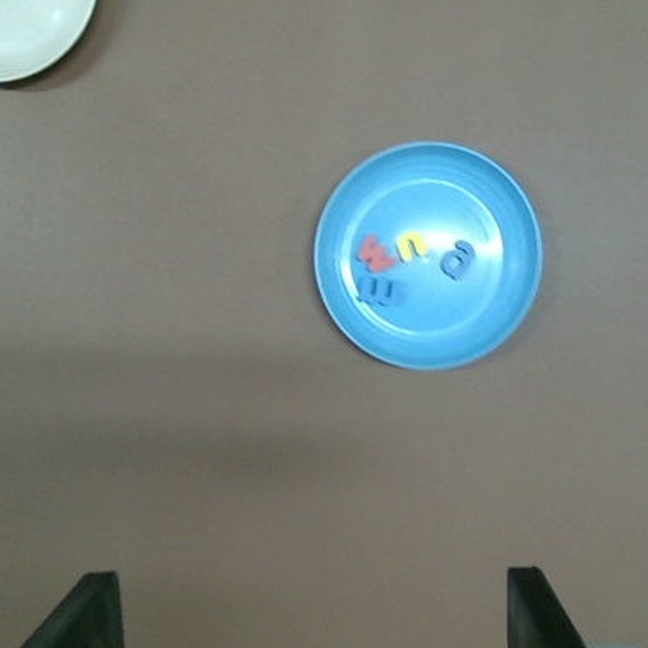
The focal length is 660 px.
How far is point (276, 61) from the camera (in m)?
0.587
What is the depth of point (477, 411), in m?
0.604
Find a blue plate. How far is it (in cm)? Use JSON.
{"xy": [428, 251], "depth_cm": 58.9}
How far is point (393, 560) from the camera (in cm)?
61.9
